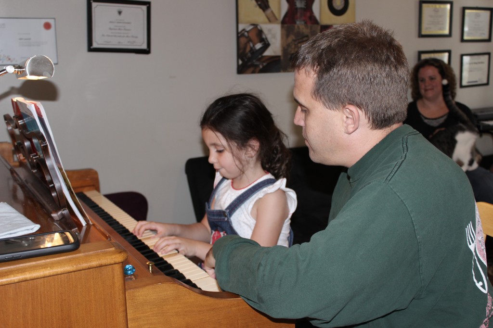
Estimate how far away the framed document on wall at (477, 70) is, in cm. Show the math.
Endpoints: (474, 53), (474, 86)
Real size: about 30.7 cm
Apparent size = 86 - 53 = 33 px
Focal length: about 480 px
Distance = focal length * real size / apparent size = 480 * 30.7 / 33 = 446.5 cm
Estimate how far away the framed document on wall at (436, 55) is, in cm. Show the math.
Endpoints: (417, 55), (451, 57)
Real size: about 28.9 cm
Apparent size = sqrt((451 - 417)^2 + (57 - 55)^2) = 34 px
Distance = focal length * real size / apparent size = 480 * 28.9 / 34 = 408.0 cm
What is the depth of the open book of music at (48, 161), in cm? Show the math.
Endpoints: (17, 97), (65, 214)
Real size: about 35.1 cm
Apparent size = sqrt((65 - 17)^2 + (214 - 97)^2) = 126 px
Distance = focal length * real size / apparent size = 480 * 35.1 / 126 = 133.7 cm
